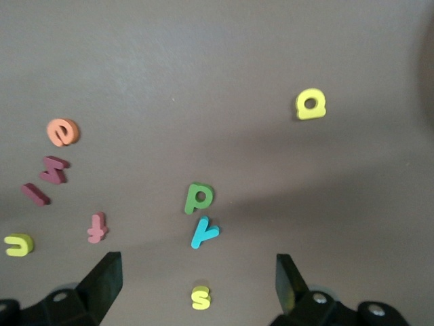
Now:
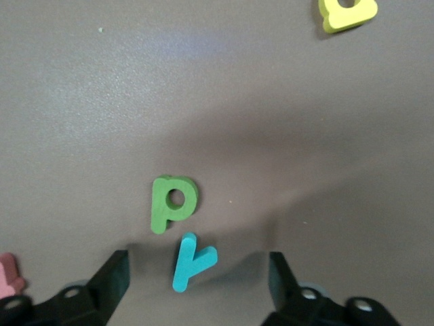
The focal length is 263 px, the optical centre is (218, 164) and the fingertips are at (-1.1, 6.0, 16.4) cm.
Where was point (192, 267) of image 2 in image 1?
[203, 235]
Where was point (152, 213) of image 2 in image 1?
[186, 202]
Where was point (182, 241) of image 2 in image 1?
[200, 220]
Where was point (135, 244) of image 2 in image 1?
[174, 218]
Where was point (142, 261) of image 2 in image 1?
[175, 227]
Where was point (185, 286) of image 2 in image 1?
[198, 245]
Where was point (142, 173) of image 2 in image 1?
[183, 179]
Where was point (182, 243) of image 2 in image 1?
[200, 221]
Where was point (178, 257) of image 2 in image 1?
[196, 229]
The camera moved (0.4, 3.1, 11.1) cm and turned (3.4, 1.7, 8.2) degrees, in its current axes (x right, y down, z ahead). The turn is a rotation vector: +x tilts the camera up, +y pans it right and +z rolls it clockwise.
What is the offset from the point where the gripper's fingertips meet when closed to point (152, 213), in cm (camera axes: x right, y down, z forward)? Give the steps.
Match in image 1: (186, 202)
Lens distortion: small
Corrected for the turn = (186, 202) rotated by (-3.4, -1.7, -8.2) degrees = (185, 223)
Disparity in x = 185 - 152 = 33 px
Pixels from centre = 185 - 218 = -33 px
Depth = (focal length * move right - pixels from centre * move ahead) / disparity = (263 * 0.4 - (-33) * 11.1) / 33 = (105.2 - (-366.3)) / 33 = 471.5 / 33 = 14.3 cm
Right of the camera = (x - centre x) * depth / focal length = (152 - 218) * 14.3 / 263 = -3.6 cm
Down from the camera = (y - centre y) * depth / focal length = (213 - 164) * 14.3 / 263 = 2.7 cm
Offset = (right, down, depth) - fingertips = (-3.6, 2.7, 14.3) - (-1.1, 6.0, 16.4) = (-2.5, -3.3, -2.1) cm
Between the fingers? no
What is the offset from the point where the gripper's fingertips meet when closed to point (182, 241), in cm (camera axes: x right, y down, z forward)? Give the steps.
Match in image 1: (200, 220)
Lens distortion: small
Corrected for the turn = (200, 220) rotated by (-3.4, -1.7, -8.2) degrees = (201, 239)
Disparity in x = 201 - 182 = 19 px
Pixels from centre = 201 - 218 = -17 px
Depth = (focal length * move right - pixels from centre * move ahead) / disparity = (263 * 0.4 - (-17) * 11.1) / 19 = (105.2 - (-188.7)) / 19 = 293.9 / 19 = 15.5 cm
Right of the camera = (x - centre x) * depth / focal length = (182 - 218) * 15.5 / 263 = -2.1 cm
Down from the camera = (y - centre y) * depth / focal length = (241 - 164) * 15.5 / 263 = 4.5 cm
Offset = (right, down, depth) - fingertips = (-2.1, 4.5, 15.5) - (-1.1, 6.0, 16.4) = (-1.0, -1.5, -0.9) cm
Between the fingers? maybe
